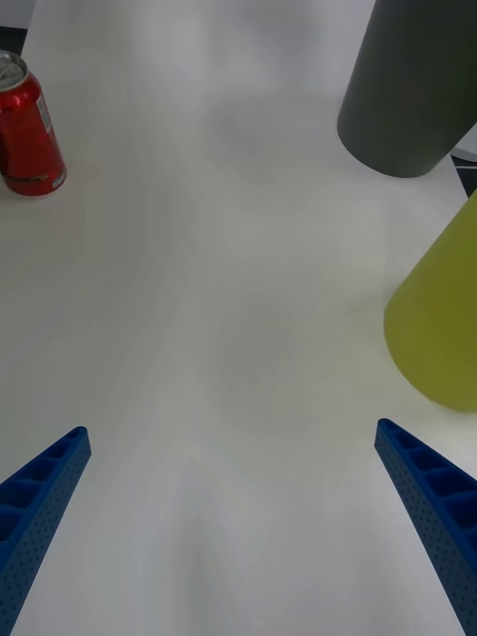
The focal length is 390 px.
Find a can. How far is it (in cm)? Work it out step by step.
Position in the image: (30, 126)
Endpoints: (33, 75), (33, 196)
Apparent span = 196 - 75 = 121 px
Actual span ≈ 11.8 cm
Depth = focal length · actual span / apparent span = 390 · 11.8 / 121 = 38.0 cm
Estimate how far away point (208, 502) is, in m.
0.33
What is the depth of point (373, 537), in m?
0.34
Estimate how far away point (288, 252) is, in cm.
45.5
